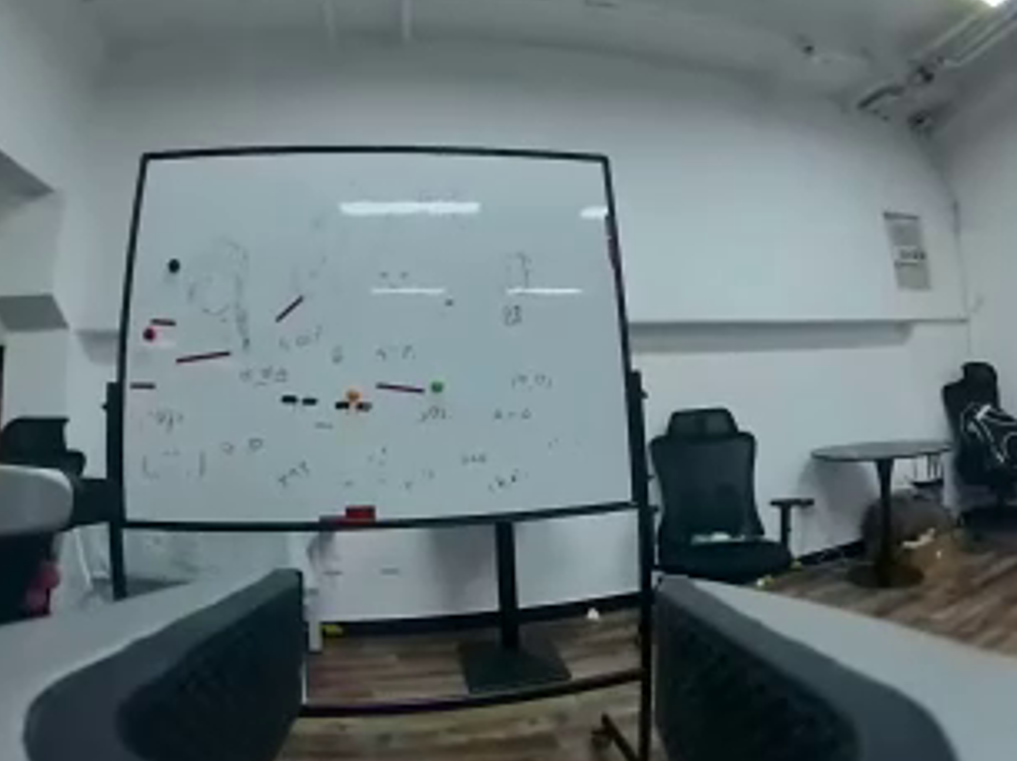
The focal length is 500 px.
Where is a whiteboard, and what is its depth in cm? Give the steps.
Position in the image: (377, 337)
Opposite edges: (377, 151), (377, 520)
Span in the image = 520 - 151 = 369 px
Physical span: about 90.2 cm
Depth = focal length * physical span / span in the image = 500 * 90.2 / 369 = 122.2 cm
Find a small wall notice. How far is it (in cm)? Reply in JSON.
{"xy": [915, 254], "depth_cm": 297.8}
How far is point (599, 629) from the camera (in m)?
2.224
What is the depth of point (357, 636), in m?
2.253
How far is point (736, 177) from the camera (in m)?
2.798
